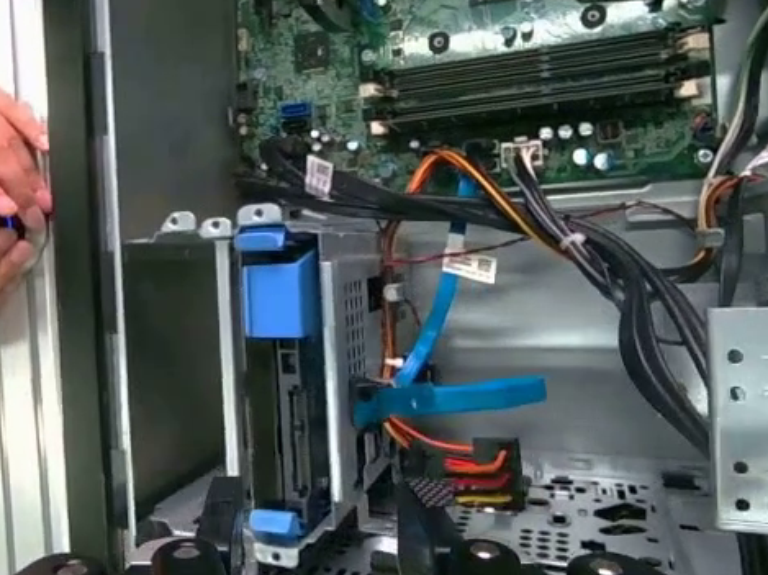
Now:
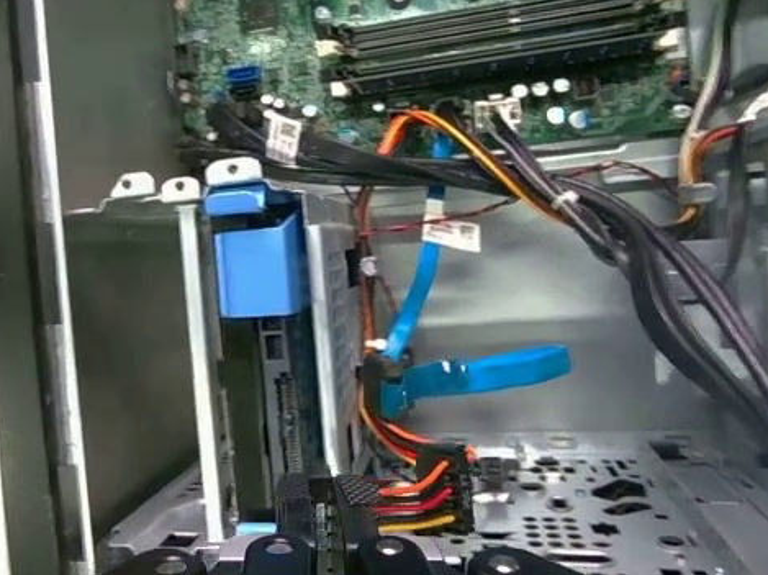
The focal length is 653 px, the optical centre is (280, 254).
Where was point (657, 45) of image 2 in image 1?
[678, 93]
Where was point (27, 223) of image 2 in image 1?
[92, 251]
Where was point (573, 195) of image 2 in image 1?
[580, 237]
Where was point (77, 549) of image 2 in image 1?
[124, 520]
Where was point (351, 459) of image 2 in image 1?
[361, 463]
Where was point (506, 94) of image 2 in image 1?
[532, 136]
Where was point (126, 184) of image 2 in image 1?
[174, 221]
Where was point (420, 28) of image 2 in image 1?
[455, 72]
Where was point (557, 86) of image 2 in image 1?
[582, 129]
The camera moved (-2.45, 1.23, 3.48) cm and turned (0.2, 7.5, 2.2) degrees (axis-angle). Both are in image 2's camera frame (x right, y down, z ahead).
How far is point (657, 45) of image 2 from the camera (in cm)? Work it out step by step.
Match in image 1: (678, 93)
Lens distortion: small
With the camera's turn undone = (678, 93) rotated by (-0.2, -7.5, -2.2) degrees = (563, 93)
Shift in x = 563 - 657 = -94 px
Pixels from centre = 563 - 280 = 283 px
Depth = (focal length * move right - pixels from centre * move ahead) / shift = (653 * (-2.45) - 283 * 3.48) / (-94) = (-1599.85 - 984.84) / (-94) = -2584.69 / (-94) = 27.5 cm
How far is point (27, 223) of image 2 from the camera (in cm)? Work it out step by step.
Match in image 1: (92, 251)
Lens distortion: small
With the camera's turn undone = (92, 251) rotated by (-0.2, -7.5, -2.2) degrees = (-5, 262)
Shift in y = 262 - 223 = 39 px
Pixels from centre = 262 - 254 = 8 px
Depth = (focal length * move down - pixels from centre * move ahead) / shift = (653 * 1.23 - 8 * 3.48) / 39 = (803.19 - 27.84) / 39 = 775.35 / 39 = 19.9 cm
